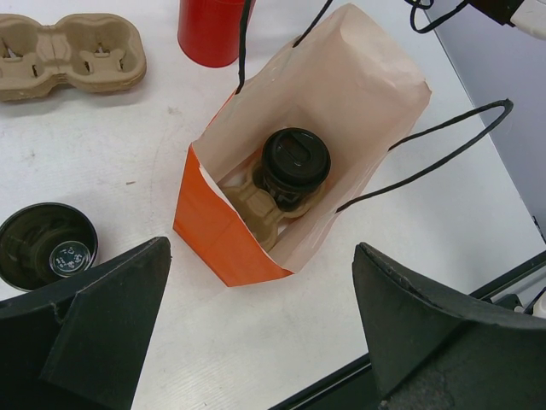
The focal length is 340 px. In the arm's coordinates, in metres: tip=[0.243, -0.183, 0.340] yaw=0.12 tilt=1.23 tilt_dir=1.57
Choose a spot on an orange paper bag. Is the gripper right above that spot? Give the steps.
Orange paper bag: at (347, 85)
Where the gripper would land: (192, 295)
Error right in the picture ≈ 0.126 m
Error up in the picture ≈ 0.207 m
Picture right, in the arm's axes = (cos(yaw), sin(yaw)) = (cos(0.12), sin(0.12)) = (0.993, 0.120)
Picture up, in the arm's axes = (-sin(yaw), cos(yaw)) = (-0.120, 0.993)
Move = error right × picture right + error up × picture up = 0.126 × (0.993, 0.120) + 0.207 × (-0.120, 0.993) = (0.100, 0.221) m
Goal = tip + move = (0.243, -0.183) + (0.100, 0.221) = (0.343, 0.038) m
Distance to move = √(0.100² + 0.221²) = 0.243 m
Lined up (within 0.02 m)? 0.243 ≥ 0.02, so no
